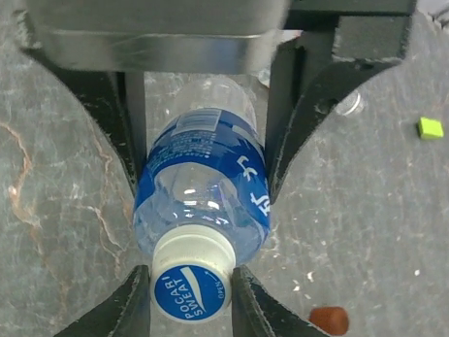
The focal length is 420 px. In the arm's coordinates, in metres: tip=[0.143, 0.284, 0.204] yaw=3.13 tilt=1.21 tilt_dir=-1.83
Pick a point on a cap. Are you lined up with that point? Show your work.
Cap: at (194, 253)
Going straight down, the gripper lands at: (192, 273)
Error right in the picture ≈ -0.004 m
Error up in the picture ≈ 0.006 m
Picture right, in the arm's axes = (cos(yaw), sin(yaw)) = (cos(3.13), sin(3.13)) = (-1.000, 0.012)
Picture up, in the arm's axes = (-sin(yaw), cos(yaw)) = (-0.012, -1.000)
Move = error right × picture right + error up × picture up = -0.004 × (-1.000, 0.012) + 0.006 × (-0.012, -1.000) = (0.004, -0.006) m
Target = tip + move = (0.143, 0.284) + (0.004, -0.006) = (0.147, 0.278) m
Distance to move = √(0.004² + (-0.006)²) = 0.007 m
Lined up (within 0.02 m)? 0.007 < 0.02, so yes
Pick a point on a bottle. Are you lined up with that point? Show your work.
Bottle: at (203, 198)
Going straight down, the gripper lands at: (192, 273)
Error right in the picture ≈ 0.009 m
Error up in the picture ≈ 0.031 m
Picture right, in the arm's axes = (cos(yaw), sin(yaw)) = (cos(3.13), sin(3.13)) = (-1.000, 0.012)
Picture up, in the arm's axes = (-sin(yaw), cos(yaw)) = (-0.012, -1.000)
Move = error right × picture right + error up × picture up = 0.009 × (-1.000, 0.012) + 0.031 × (-0.012, -1.000) = (-0.009, -0.031) m
Target = tip + move = (0.143, 0.284) + (-0.009, -0.031) = (0.134, 0.253) m
Distance to move = √((-0.009)² + (-0.031)²) = 0.032 m
Lined up (within 0.02 m)? 0.032 ≥ 0.02, so no
